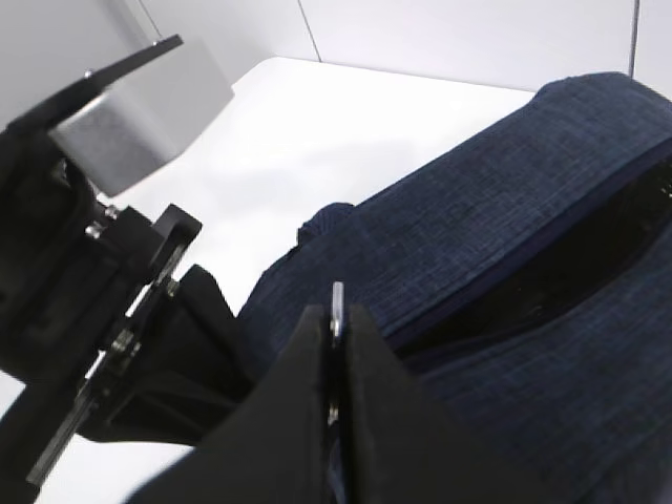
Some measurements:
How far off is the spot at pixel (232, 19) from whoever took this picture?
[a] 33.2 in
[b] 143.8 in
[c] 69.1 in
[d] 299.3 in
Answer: [a] 33.2 in
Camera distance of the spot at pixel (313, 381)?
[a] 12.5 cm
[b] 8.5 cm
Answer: [b] 8.5 cm
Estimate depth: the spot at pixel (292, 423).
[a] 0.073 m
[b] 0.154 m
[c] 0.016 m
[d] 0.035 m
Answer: [a] 0.073 m
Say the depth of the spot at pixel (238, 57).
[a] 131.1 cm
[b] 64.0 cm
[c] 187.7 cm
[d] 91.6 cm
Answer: [d] 91.6 cm
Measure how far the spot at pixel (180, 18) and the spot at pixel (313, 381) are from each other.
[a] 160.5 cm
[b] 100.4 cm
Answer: [b] 100.4 cm
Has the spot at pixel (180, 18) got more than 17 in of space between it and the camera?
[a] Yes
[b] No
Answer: [a] Yes
